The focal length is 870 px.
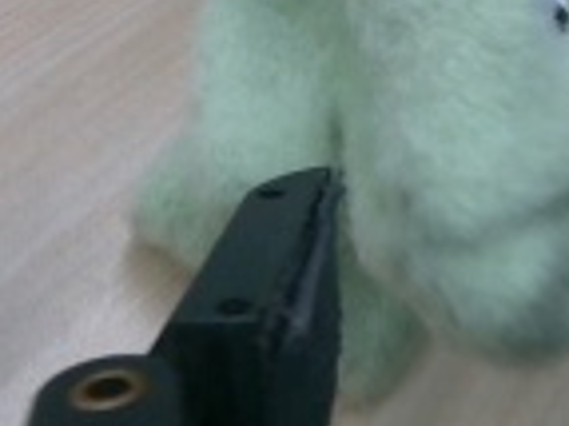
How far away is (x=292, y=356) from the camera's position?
0.08 metres

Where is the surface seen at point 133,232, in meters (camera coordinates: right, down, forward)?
(-0.028, 0.004, 0.173)

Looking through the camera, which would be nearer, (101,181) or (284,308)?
(284,308)

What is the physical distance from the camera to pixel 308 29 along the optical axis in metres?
0.15

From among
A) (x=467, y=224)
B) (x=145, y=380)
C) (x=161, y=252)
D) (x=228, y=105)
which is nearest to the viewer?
(x=145, y=380)

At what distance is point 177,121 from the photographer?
0.619ft

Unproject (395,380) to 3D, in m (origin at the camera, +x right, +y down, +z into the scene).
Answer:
(0.021, 0.032, 0.164)

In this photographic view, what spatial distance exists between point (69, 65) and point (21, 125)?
0.02 metres

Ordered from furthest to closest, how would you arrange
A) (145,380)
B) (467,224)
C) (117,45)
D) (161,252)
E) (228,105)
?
(117,45)
(161,252)
(228,105)
(467,224)
(145,380)

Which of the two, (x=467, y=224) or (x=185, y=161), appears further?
(x=185, y=161)

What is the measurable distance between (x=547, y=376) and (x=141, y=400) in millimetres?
118

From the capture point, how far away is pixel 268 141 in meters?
0.15

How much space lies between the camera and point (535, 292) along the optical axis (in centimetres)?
9.6

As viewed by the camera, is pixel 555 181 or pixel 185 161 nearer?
pixel 555 181

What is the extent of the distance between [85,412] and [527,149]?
58mm

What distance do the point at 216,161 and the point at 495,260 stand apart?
6.5cm

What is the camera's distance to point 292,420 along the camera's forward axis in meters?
0.08

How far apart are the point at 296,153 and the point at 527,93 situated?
2.00 inches

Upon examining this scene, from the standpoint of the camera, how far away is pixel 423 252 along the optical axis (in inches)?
3.94

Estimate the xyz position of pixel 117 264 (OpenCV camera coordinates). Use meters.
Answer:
(-0.030, 0.009, 0.170)

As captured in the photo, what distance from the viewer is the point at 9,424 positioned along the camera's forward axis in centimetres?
15.2

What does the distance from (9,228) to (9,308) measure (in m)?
0.02

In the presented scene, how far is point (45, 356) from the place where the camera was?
159 mm
